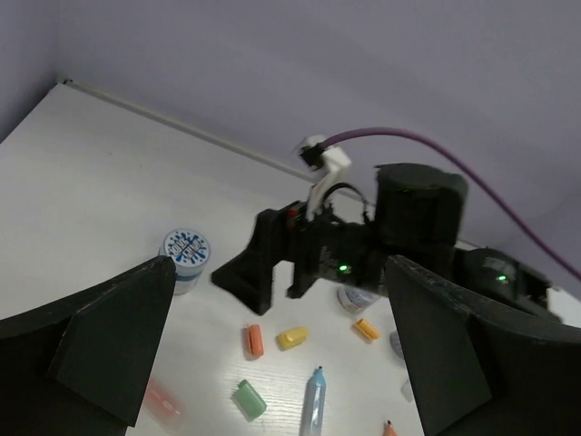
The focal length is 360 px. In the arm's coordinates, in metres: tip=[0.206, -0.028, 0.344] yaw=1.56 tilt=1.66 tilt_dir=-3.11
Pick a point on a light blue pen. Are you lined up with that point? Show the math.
Light blue pen: pixel (311, 422)
Spot straight below the gripper: below the picture
Error right in the picture ≈ 0.201 m
Error up in the picture ≈ 0.044 m
Picture right, in the arm's axes = (cos(yaw), sin(yaw)) = (cos(1.56), sin(1.56)) = (0.011, 1.000)
Picture up, in the arm's axes = (-sin(yaw), cos(yaw)) = (-1.000, 0.011)
Move = error right * picture right + error up * picture up = 0.201 * (0.011, 1.000) + 0.044 * (-1.000, 0.011) = (-0.042, 0.201) m
Target = tip + move = (0.206, -0.028) + (-0.042, 0.201) = (0.164, 0.173) m
Distance to move = sqrt((-0.042)^2 + 0.201^2) = 0.205 m
Lined up (within 0.02 m)? 0.205 >= 0.02, so no
